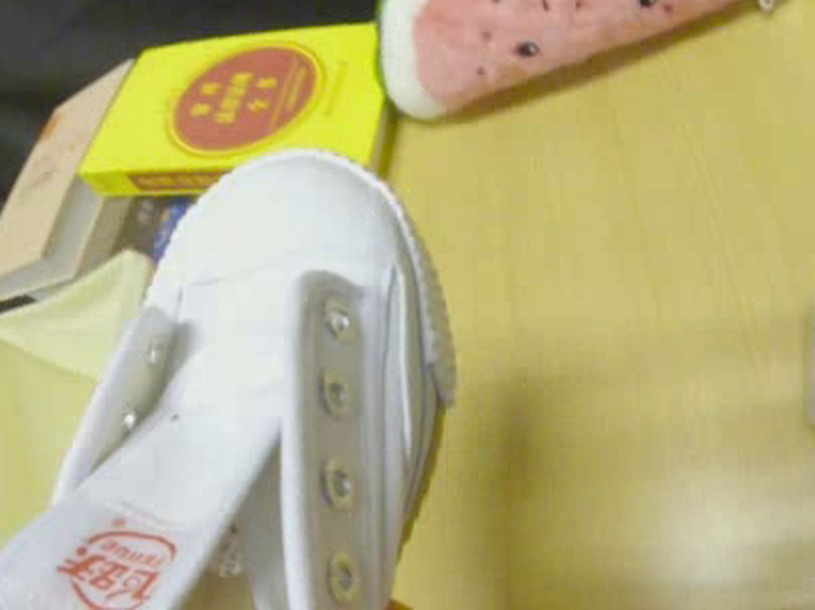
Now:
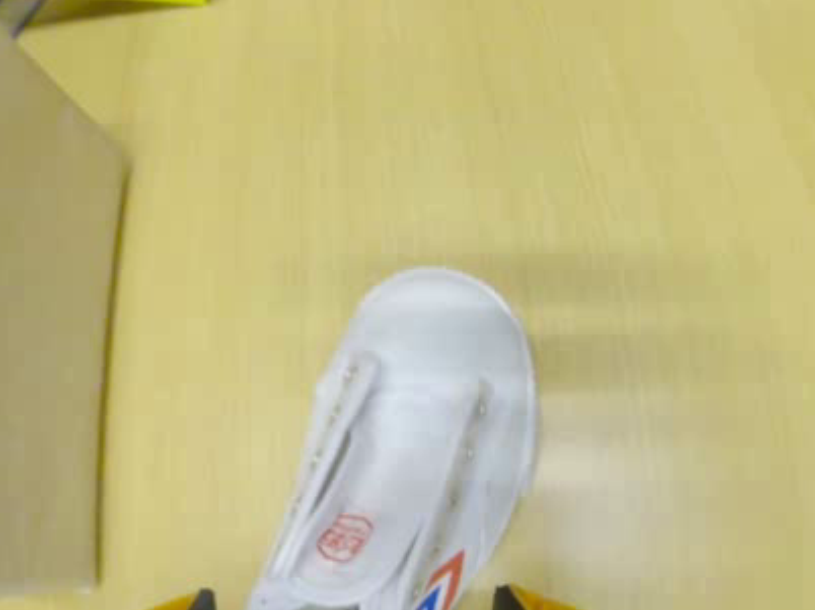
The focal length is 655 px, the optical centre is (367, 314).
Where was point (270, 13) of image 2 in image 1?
[441, 193]
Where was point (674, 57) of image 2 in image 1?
out of view
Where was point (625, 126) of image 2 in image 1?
[787, 287]
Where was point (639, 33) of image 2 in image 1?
[795, 167]
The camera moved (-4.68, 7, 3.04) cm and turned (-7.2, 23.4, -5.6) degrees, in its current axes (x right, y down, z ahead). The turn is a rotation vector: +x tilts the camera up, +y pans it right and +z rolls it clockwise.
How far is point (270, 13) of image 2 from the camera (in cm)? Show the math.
Same point in image 1: (441, 193)
Lens distortion: too large to triangulate
Estimated depth: about 36.9 cm
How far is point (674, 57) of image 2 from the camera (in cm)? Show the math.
Same point in image 1: out of view, so can't triangulate
Estimated depth: about 31.2 cm
